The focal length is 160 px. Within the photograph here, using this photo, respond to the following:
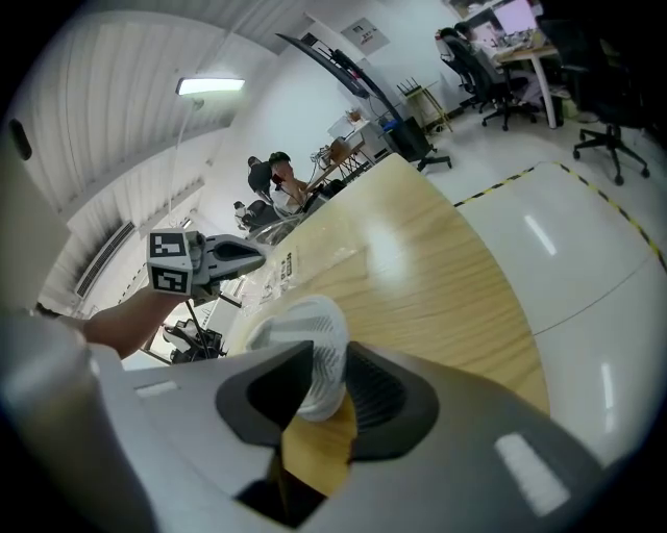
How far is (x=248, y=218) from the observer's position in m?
1.720

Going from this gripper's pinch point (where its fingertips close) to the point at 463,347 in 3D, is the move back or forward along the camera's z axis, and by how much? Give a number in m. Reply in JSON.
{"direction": "back", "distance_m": 0.022}

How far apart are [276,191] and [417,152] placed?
5.181 ft

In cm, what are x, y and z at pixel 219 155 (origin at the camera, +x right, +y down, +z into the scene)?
(-273.9, -265.7, 287.5)

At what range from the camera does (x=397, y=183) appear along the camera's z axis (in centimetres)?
26.9

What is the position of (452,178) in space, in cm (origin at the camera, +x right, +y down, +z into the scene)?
(109.7, -79.0, 112.4)

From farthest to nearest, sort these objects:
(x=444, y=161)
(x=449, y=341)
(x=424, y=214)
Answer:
(x=444, y=161), (x=424, y=214), (x=449, y=341)

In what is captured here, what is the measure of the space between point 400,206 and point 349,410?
0.271m

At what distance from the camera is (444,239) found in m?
0.142

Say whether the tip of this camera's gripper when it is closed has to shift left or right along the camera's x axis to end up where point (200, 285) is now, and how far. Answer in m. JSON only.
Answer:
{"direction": "left", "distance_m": 0.192}

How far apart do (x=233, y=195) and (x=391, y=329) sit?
4859mm

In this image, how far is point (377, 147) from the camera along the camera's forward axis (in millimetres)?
2387

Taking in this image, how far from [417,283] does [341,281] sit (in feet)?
0.360

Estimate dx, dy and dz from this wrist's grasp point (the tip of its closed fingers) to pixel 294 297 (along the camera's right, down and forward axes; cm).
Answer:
(-6.8, 1.1, 19.7)

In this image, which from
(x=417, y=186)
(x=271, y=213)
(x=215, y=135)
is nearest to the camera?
(x=417, y=186)

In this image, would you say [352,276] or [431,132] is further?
[431,132]

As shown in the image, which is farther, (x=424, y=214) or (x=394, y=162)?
(x=394, y=162)

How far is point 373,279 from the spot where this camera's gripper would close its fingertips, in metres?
0.103

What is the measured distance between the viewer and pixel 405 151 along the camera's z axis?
1.775 metres

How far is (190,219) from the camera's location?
399.7cm

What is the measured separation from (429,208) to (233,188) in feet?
15.499

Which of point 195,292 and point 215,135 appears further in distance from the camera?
point 215,135

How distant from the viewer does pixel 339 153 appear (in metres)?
1.183

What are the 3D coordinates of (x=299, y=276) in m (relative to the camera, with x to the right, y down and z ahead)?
(-0.071, 0.025, 0.337)

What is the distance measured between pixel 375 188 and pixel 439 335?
0.313 m

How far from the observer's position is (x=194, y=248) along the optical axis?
0.205 meters

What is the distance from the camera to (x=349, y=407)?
0.123m
